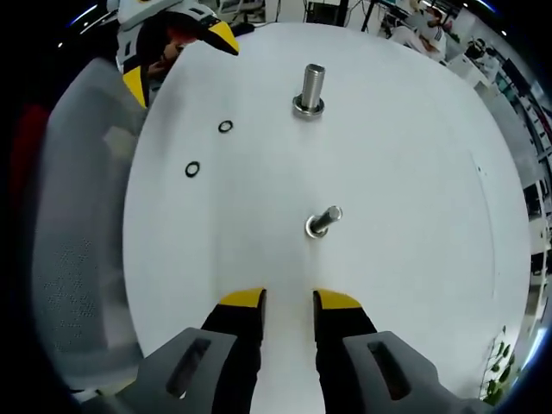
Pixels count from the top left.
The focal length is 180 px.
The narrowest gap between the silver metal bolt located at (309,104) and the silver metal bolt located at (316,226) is 4.1in.
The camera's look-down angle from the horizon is 75°.
